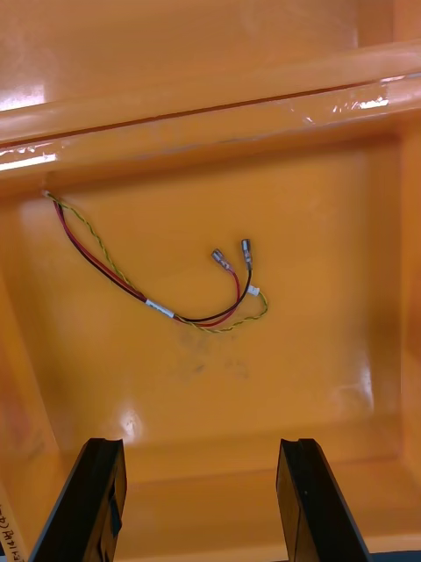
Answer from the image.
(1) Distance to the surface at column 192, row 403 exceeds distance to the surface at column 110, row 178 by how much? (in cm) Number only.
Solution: 4.7
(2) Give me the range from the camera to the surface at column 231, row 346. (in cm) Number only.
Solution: 27.3
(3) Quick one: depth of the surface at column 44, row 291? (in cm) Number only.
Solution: 26.6
